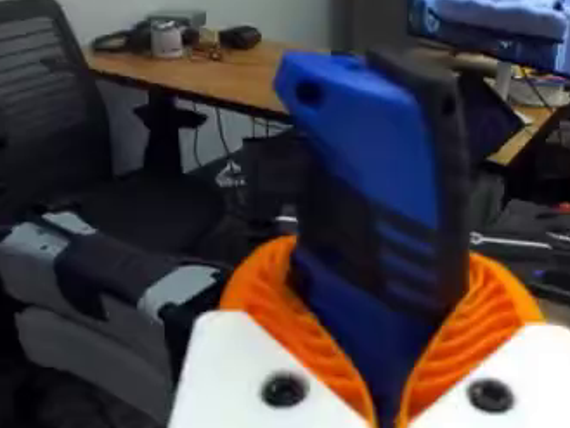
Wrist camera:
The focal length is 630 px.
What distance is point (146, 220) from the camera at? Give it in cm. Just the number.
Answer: 161.3
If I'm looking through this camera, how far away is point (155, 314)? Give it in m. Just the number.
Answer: 0.400
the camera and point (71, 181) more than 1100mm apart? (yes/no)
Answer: Yes.
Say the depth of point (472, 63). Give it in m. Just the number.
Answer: 1.681
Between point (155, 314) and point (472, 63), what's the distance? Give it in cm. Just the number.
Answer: 148.7
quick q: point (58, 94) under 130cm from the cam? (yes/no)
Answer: No.
